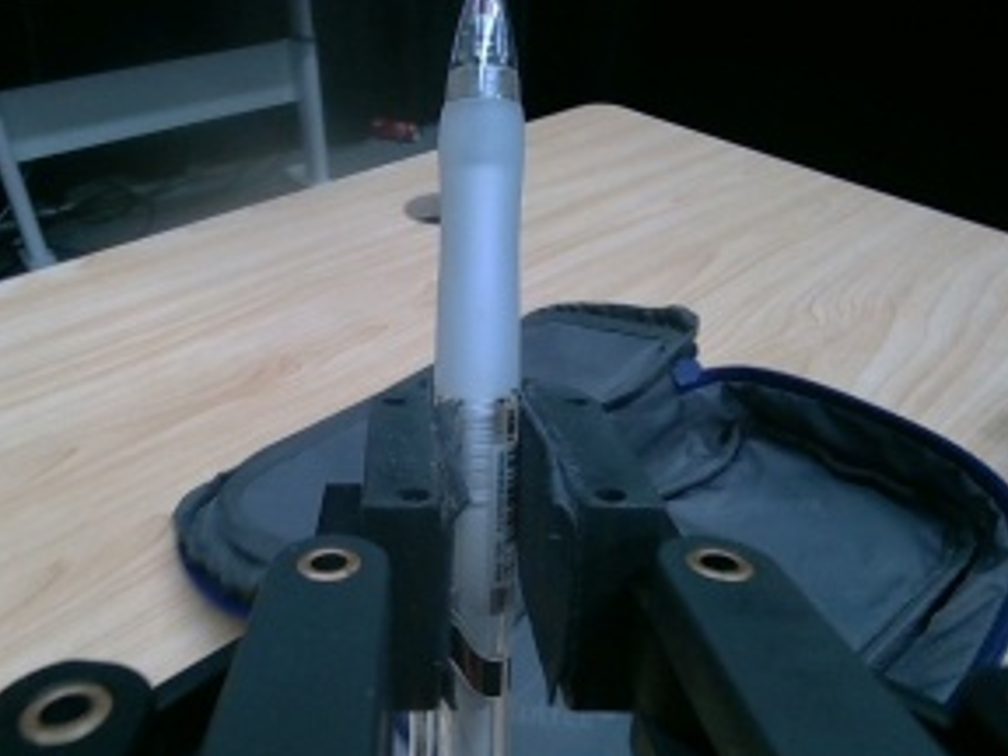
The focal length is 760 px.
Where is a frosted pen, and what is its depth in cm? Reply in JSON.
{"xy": [481, 127], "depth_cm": 12.0}
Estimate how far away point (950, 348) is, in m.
0.37
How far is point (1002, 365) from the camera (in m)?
0.36
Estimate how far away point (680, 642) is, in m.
0.07
